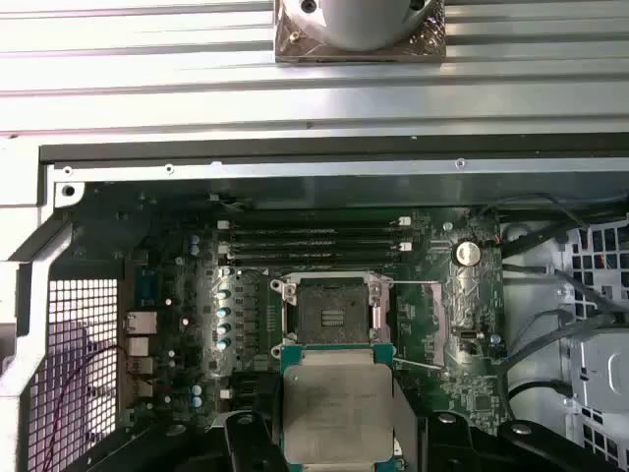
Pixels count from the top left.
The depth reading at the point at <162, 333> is 31.9 centimetres.
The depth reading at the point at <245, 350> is 31.8 centimetres.
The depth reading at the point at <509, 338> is 33.2 centimetres.
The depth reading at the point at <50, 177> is 18.8 centimetres.
